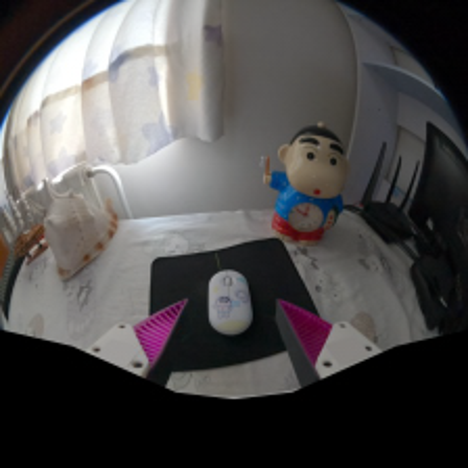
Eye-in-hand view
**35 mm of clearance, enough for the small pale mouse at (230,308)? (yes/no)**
No.

